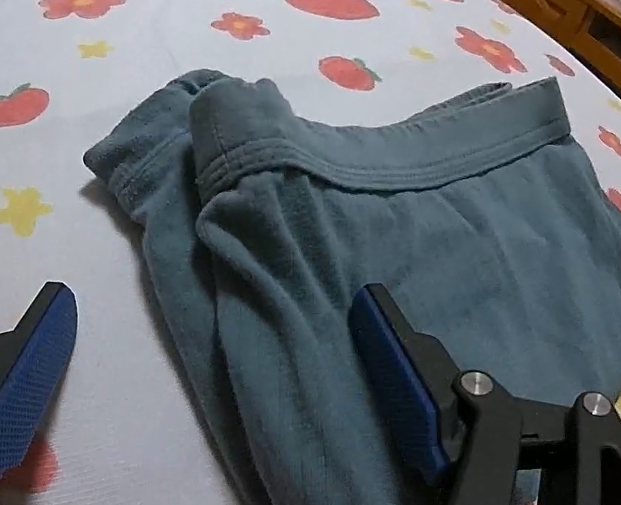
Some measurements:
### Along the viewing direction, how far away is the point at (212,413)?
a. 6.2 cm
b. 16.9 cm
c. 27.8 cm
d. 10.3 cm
d.

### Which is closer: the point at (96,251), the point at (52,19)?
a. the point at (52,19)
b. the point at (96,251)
b.

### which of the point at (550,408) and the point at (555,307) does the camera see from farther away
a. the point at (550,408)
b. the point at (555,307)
b.

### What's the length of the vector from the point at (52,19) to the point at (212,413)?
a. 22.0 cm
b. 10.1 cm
a.

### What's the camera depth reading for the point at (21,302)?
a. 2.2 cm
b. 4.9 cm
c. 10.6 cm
c.

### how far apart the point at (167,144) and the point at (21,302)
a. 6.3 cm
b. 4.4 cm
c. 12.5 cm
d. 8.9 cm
a.

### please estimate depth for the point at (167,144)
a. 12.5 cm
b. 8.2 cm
a.

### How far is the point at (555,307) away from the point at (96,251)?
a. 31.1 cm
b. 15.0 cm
b.

